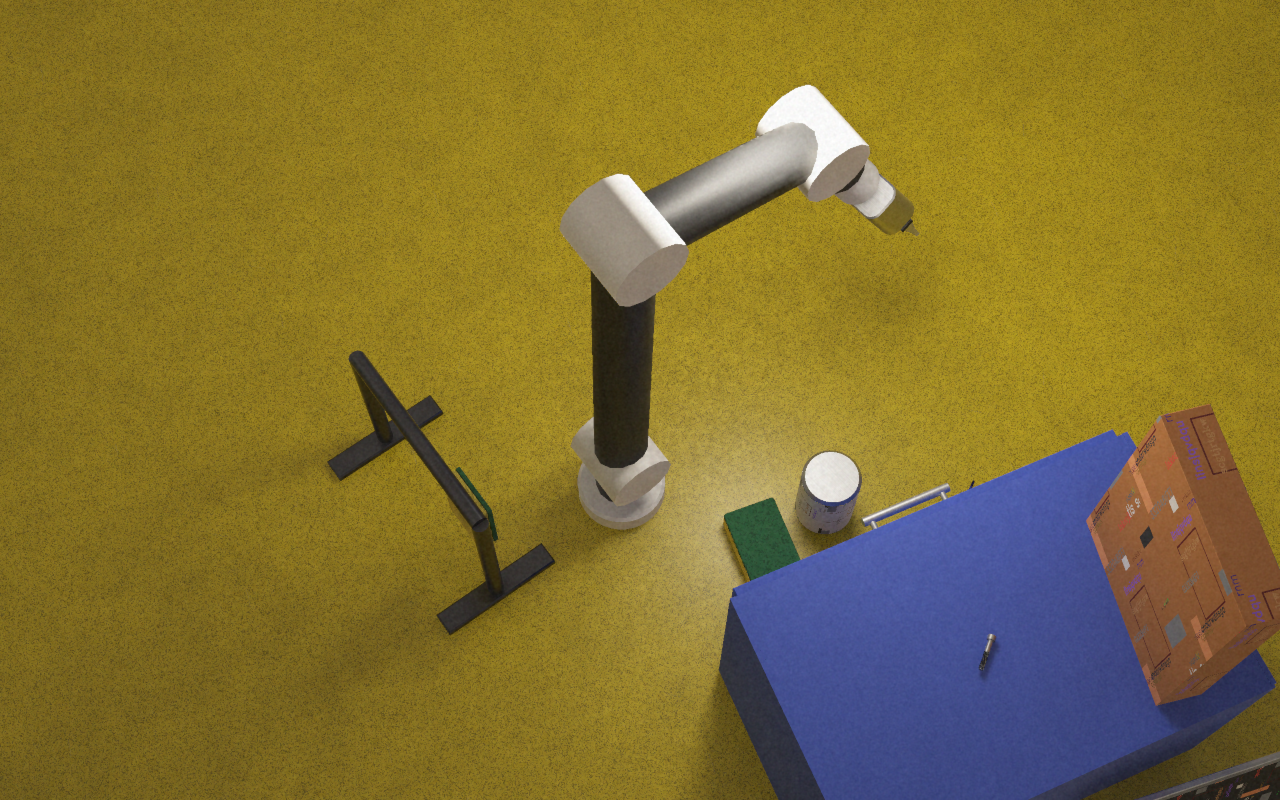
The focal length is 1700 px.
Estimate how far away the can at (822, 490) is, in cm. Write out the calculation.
Real span ~ 7.0 cm
Edges: (799, 485), (856, 499)
Span in the image = sqrt((856 - 799)**2 + (499 - 485)**2) = 59 px
Distance from the camera = focal length * real span / span in the image = 1700 * 7.0 / 59 = 201.7 cm
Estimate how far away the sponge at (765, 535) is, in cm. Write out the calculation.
Real span ~ 7.1 cm
Edges: (734, 548), (786, 527)
Span in the image = sqrt((786 - 734)**2 + (548 - 527)**2) = 56 px
Distance from the camera = focal length * real span / span in the image = 1700 * 7.1 / 56 = 215.5 cm
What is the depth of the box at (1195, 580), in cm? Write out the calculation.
Real span ~ 23.7 cm
Edges: (1143, 440), (1229, 669)
Span in the image = sqrt((1229 - 1143)**2 + (669 - 440)**2) = 245 px
Distance from the camera = focal length * real span / span in the image = 1700 * 23.7 / 245 = 164.4 cm
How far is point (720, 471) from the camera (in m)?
2.21
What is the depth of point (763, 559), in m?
2.12
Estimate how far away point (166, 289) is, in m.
2.32
